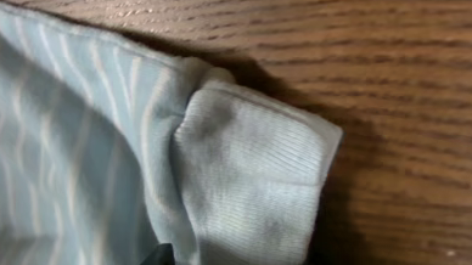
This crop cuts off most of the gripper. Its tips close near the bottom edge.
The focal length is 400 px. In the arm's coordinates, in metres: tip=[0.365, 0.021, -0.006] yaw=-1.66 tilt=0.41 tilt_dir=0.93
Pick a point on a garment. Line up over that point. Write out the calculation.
Garment: pixel (67, 148)
Going straight down, the gripper lands at: (244, 263)
Error right in the image ≈ -0.058 m
Error up in the image ≈ 0.021 m
Image right, in the arm's axes = (cos(yaw), sin(yaw)) = (cos(-1.66), sin(-1.66)) = (-0.089, -0.996)
Image up, in the arm's axes = (-sin(yaw), cos(yaw)) = (0.996, -0.089)
Move = error right × image right + error up × image up = -0.058 × (-0.089, -0.996) + 0.021 × (0.996, -0.089) = (0.026, 0.056) m
Goal = tip + move = (0.365, 0.021) + (0.026, 0.056) = (0.391, 0.077) m
Length of the move = √(0.026² + 0.056²) = 0.062 m
Lined up already (within 0.02 m)? 0.062 ≥ 0.02, so no
